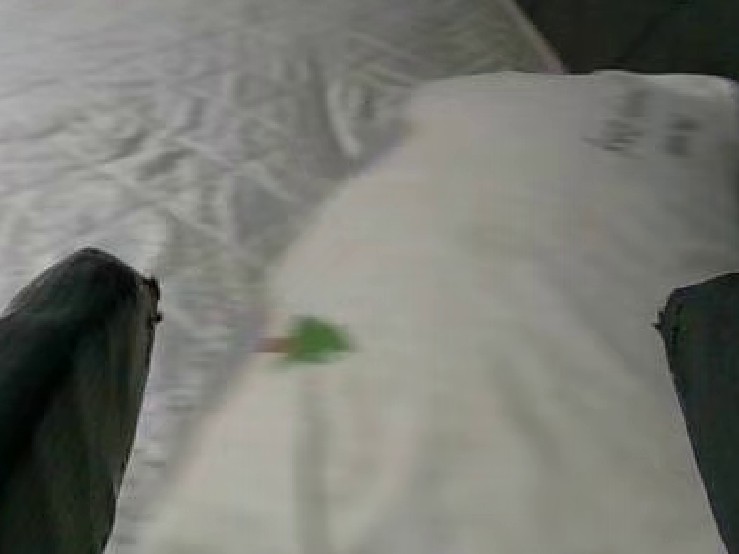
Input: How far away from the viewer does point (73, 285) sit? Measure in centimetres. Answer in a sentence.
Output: The camera is separated from point (73, 285) by 8.6 centimetres.
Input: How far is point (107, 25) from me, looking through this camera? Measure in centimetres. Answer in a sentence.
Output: The camera is separated from point (107, 25) by 101.9 centimetres.
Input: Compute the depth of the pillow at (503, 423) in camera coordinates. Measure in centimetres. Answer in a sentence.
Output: The pillow at (503, 423) appears at a camera distance of 34.4 centimetres.
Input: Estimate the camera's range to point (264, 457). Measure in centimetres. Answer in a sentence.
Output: The distance between the lens and point (264, 457) is 35.6 centimetres.
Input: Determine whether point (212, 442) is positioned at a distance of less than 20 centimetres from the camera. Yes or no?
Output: No.
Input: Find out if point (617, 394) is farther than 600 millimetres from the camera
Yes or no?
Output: No.
